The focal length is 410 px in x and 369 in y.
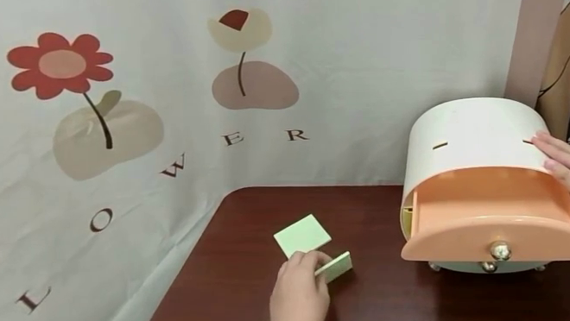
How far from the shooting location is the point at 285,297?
556mm

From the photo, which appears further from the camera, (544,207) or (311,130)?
(311,130)

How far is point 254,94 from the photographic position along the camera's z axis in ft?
2.304

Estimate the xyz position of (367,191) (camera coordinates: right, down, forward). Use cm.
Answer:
(16.3, 7.2, 82.5)

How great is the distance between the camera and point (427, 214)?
503 millimetres

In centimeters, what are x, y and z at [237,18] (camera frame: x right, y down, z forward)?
(-6.9, -22.4, 58.8)

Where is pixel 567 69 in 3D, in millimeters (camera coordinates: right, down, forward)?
(405, -141, 506)

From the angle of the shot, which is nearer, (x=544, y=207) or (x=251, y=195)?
(x=544, y=207)

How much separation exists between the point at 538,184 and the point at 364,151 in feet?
1.054

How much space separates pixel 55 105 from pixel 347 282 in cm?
48.8

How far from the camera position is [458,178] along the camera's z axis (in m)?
0.530

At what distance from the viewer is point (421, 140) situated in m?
0.546

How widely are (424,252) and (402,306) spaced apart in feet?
0.664

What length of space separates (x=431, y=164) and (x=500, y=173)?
0.347 ft

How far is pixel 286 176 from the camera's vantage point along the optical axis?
849 mm

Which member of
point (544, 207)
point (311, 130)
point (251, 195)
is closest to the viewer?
point (544, 207)

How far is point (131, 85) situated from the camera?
0.634 meters

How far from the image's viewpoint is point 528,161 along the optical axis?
1.422ft

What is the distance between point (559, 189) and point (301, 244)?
42.9cm

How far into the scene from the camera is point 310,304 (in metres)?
0.538

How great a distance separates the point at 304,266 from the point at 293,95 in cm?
29.2

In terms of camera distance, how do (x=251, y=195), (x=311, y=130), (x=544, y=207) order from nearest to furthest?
1. (x=544, y=207)
2. (x=311, y=130)
3. (x=251, y=195)
